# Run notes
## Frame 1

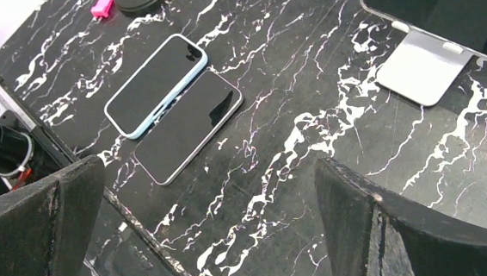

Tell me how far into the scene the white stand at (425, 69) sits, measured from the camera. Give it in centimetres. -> Roughly 38.8 cm.
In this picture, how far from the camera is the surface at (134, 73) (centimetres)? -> Roughly 52.7 cm.
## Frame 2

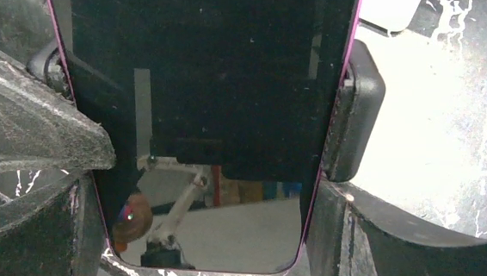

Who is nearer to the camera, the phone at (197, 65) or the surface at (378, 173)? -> The phone at (197, 65).
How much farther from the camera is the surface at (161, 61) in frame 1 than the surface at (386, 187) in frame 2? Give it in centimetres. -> 19.6 cm.
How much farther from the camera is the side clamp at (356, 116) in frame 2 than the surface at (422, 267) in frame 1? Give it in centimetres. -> 2.6 cm.
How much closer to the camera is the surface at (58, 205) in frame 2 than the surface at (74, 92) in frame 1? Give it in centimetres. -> 46.1 cm.
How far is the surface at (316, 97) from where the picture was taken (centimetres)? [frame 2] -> Roughly 9.6 cm.
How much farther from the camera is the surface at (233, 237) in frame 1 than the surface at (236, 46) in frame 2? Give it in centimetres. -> 30.4 cm.
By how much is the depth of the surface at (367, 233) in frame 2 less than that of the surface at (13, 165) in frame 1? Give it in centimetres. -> 41.2 cm.
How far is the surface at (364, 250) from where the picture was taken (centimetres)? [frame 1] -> Roughly 10.1 cm.
